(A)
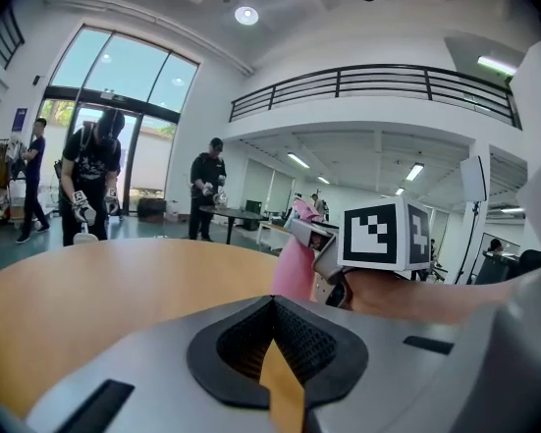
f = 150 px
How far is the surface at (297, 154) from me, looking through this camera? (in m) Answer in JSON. {"value_m": 3.41}
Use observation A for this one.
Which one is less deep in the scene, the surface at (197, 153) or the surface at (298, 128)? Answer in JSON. {"value": "surface at (298, 128)"}
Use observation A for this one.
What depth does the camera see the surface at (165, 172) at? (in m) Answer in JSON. {"value_m": 2.55}
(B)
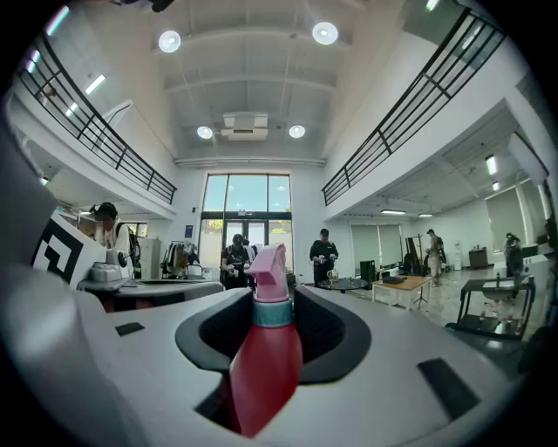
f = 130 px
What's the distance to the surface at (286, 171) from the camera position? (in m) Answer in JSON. {"value_m": 3.97}
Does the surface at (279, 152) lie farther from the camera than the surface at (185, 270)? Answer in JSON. {"value": true}
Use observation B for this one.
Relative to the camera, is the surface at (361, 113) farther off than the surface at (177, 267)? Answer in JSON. {"value": false}
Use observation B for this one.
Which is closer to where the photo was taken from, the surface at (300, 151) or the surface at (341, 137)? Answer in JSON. {"value": "surface at (341, 137)"}
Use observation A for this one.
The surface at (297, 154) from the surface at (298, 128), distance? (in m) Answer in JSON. {"value_m": 1.42}
